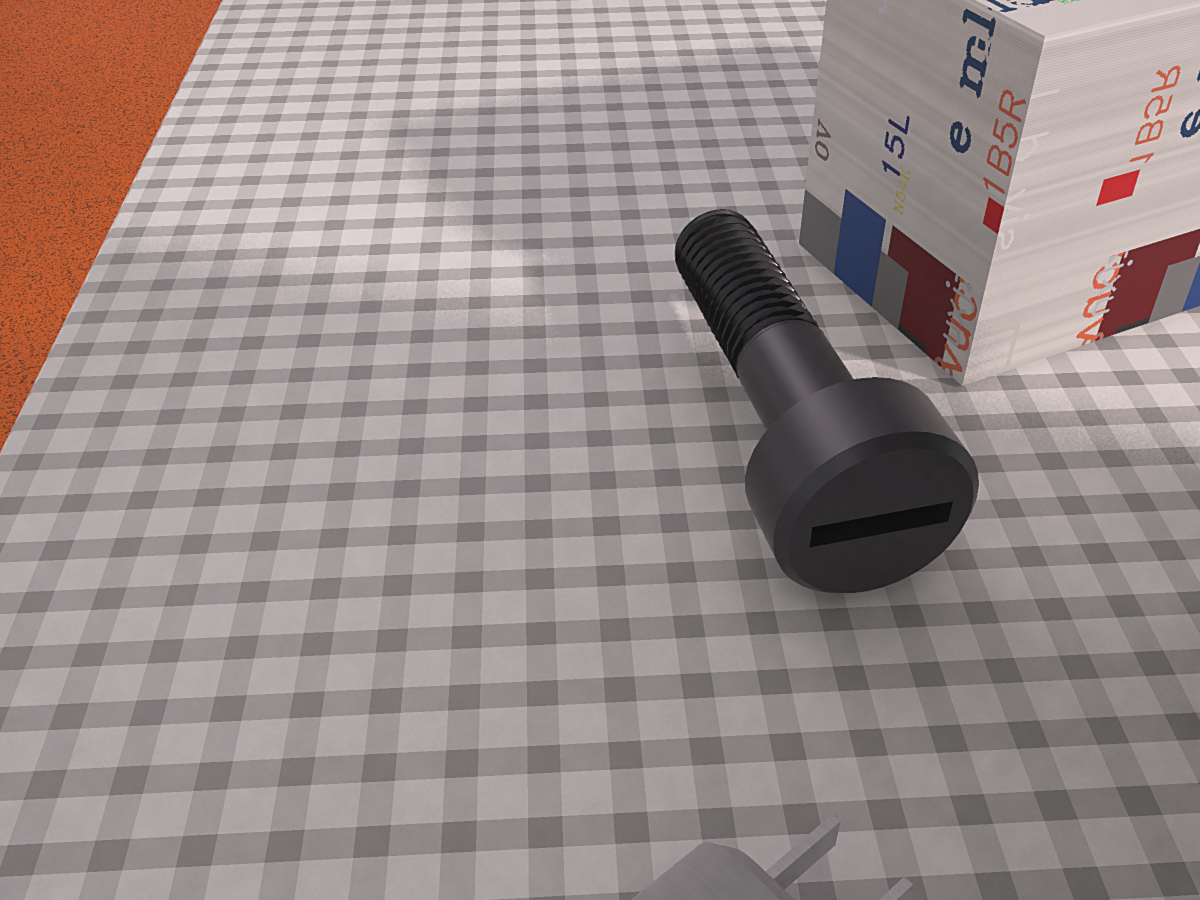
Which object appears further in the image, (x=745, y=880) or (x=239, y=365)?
(x=239, y=365)

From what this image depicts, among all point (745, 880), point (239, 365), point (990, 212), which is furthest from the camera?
point (239, 365)

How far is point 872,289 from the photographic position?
0.29 metres

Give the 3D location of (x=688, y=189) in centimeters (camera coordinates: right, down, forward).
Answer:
(2.5, -7.3, 33.7)

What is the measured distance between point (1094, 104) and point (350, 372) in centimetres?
16.5

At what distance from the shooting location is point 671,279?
30.2cm

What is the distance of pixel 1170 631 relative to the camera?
0.21 meters

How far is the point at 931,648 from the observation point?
212mm

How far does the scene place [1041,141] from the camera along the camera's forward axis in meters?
0.23

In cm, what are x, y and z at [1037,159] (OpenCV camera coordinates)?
(8.5, -5.6, 23.4)

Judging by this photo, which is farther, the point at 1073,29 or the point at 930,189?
the point at 930,189

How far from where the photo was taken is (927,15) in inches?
9.54

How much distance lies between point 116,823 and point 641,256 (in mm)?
185

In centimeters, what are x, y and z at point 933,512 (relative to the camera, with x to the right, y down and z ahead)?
(5.9, 1.1, 21.4)

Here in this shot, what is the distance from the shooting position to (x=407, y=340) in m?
0.28

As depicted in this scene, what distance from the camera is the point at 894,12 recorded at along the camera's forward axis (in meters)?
0.25

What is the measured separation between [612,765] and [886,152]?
0.15 metres

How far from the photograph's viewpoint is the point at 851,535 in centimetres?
21.0

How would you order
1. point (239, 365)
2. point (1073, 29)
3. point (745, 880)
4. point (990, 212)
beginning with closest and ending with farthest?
point (745, 880) → point (1073, 29) → point (990, 212) → point (239, 365)

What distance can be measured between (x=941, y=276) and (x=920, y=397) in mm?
63

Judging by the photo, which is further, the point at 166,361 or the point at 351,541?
the point at 166,361

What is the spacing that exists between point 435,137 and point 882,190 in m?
0.15

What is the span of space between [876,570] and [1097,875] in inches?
2.40
